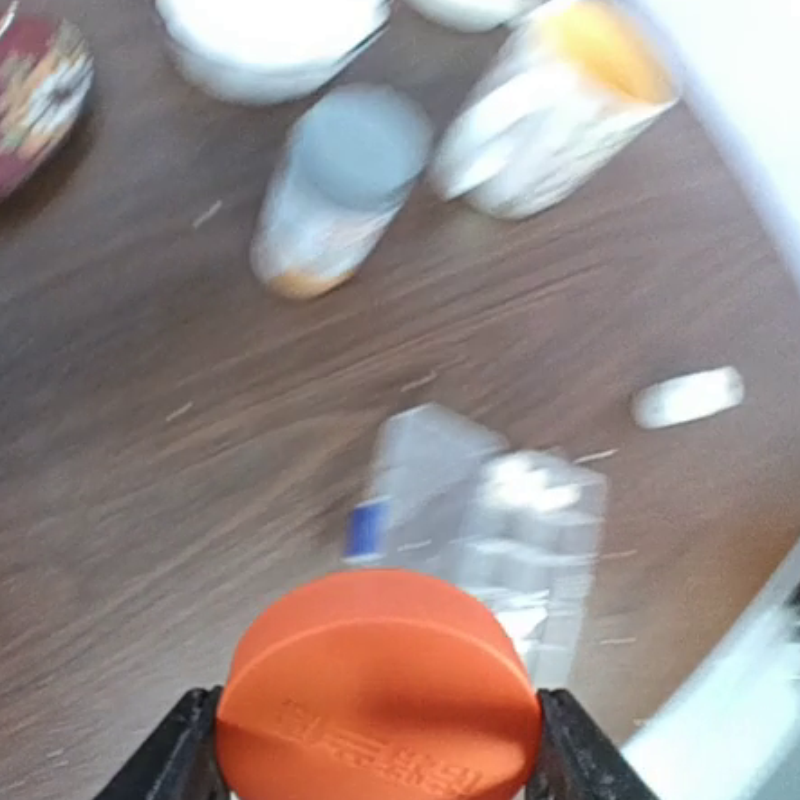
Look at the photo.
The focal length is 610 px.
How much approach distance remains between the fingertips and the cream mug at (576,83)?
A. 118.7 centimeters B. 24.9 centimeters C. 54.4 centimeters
B

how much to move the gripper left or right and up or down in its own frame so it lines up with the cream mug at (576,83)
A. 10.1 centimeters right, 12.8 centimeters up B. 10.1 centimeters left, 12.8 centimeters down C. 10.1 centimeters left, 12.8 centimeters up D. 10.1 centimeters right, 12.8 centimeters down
A

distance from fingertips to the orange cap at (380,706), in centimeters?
1.4 centimeters

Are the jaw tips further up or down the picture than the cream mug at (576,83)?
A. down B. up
A

